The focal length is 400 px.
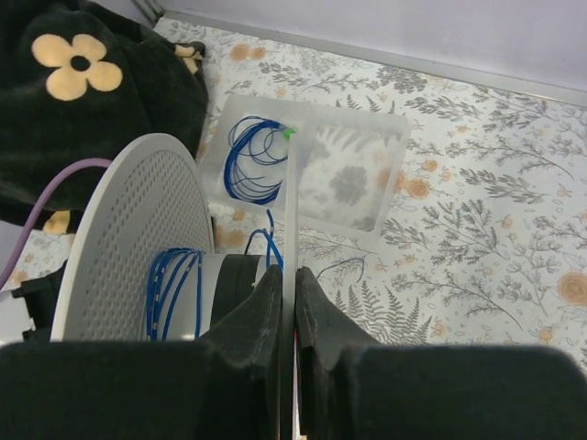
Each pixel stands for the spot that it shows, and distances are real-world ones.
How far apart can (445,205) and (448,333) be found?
6.61 inches

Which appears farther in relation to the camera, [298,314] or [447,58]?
[447,58]

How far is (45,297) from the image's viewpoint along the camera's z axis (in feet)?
1.24

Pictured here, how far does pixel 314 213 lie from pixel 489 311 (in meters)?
0.27

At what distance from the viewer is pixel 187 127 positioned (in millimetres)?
646

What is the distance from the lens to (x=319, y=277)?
1.842ft

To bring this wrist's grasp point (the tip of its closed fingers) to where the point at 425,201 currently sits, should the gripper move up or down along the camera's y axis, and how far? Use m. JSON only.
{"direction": "up", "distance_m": 0.046}

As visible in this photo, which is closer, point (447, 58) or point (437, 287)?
point (437, 287)

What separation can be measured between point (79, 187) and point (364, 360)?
0.61 m

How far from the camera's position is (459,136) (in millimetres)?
562

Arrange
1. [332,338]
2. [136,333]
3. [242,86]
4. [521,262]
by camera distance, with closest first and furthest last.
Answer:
[332,338] → [136,333] → [521,262] → [242,86]

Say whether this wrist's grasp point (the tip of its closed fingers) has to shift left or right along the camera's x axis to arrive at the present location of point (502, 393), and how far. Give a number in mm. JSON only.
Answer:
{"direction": "right", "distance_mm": 17}

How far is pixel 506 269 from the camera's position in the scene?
1.611 ft

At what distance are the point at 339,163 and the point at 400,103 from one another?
13.1 cm

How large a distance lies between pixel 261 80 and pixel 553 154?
0.47 meters

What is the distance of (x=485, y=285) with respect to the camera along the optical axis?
0.49 metres

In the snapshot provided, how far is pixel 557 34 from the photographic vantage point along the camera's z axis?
0.48m

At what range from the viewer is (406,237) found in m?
0.54

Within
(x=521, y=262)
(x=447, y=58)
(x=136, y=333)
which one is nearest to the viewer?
(x=136, y=333)

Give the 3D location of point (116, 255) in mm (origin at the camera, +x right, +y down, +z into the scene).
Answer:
(-63, 13, 141)

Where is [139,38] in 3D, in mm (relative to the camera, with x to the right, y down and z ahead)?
(-248, -295, 640)

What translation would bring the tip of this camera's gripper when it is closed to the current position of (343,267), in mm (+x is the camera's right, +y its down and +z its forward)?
(71, 46, 406)

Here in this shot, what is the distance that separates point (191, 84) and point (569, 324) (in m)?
0.63

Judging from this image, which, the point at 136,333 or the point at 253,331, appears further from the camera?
the point at 136,333

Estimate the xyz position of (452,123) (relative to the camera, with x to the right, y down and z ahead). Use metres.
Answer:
(0.229, -0.139, 0.571)

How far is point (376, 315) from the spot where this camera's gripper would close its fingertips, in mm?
403

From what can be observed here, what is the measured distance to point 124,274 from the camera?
147 millimetres
